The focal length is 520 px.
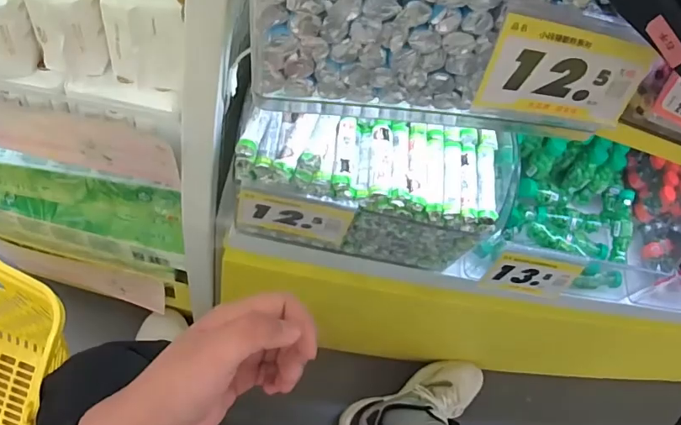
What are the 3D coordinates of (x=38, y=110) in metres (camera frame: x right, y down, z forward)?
(-0.280, -0.093, 0.413)

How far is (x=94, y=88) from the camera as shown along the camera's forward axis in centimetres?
39.5

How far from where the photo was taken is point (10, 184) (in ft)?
1.842

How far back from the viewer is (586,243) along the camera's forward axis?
57.9 centimetres

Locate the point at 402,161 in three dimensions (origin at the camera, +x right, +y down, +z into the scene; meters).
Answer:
(0.055, -0.045, 0.454)

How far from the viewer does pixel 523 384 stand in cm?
89.8

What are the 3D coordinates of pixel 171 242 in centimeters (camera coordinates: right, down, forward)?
(-21.2, 3.9, 62.5)

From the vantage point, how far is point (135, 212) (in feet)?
1.994

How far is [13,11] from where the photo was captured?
324 mm

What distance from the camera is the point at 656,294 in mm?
610

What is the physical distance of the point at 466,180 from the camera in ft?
1.503

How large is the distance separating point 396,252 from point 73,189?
1.284 feet

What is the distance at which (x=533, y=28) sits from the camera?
0.739 feet
